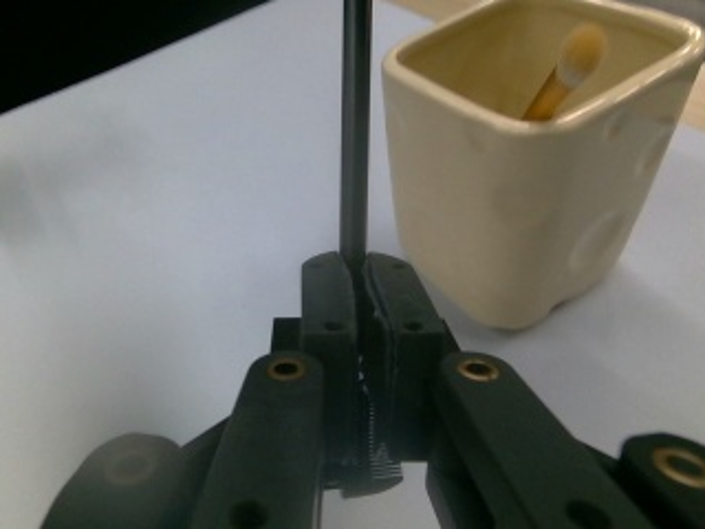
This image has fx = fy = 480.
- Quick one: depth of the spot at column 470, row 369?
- 7.3 centimetres.
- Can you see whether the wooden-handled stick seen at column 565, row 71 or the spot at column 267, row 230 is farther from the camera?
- The spot at column 267, row 230.
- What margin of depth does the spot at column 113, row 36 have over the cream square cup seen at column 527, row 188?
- 59.2 centimetres.
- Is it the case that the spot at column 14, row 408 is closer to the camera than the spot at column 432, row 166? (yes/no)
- No.
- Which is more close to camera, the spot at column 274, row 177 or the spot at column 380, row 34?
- The spot at column 274, row 177.
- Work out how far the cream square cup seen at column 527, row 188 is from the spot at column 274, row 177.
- 20.3 centimetres.
